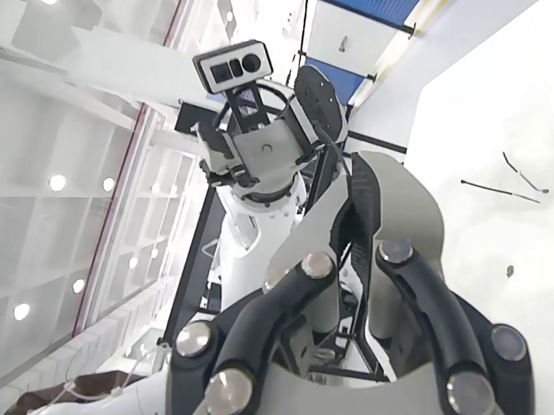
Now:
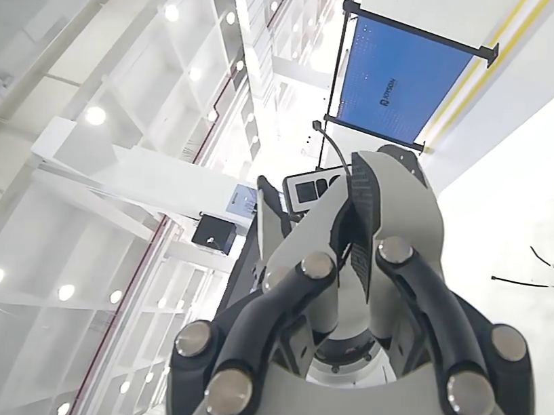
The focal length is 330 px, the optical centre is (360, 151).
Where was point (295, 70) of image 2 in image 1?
out of view
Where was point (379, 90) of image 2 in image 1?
out of view
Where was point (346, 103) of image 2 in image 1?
out of view
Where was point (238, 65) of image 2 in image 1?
out of view
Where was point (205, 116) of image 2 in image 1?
out of view
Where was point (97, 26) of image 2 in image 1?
out of view
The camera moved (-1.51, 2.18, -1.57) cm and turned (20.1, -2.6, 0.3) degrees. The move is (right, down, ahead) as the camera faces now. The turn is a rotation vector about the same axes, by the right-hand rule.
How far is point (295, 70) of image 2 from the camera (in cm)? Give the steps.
In image 1: out of view, so can't triangulate
Estimated depth ≈ 662.1 cm
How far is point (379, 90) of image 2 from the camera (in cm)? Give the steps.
In image 1: out of view, so can't triangulate
Estimated depth ≈ 235.2 cm
